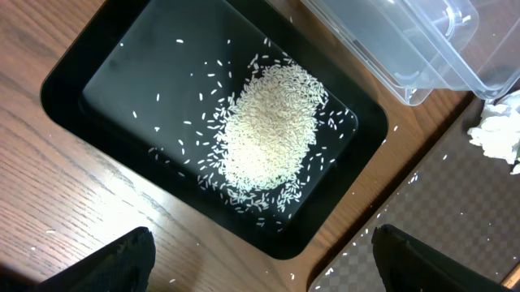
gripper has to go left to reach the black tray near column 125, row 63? yes
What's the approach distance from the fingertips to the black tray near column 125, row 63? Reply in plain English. The gripper's remaining advance to be level with the black tray near column 125, row 63 is 18.2 centimetres.
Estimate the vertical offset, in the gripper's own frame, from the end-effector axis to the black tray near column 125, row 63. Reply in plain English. The gripper's vertical error to the black tray near column 125, row 63, expressed in its own frame, is 3.4 centimetres up.
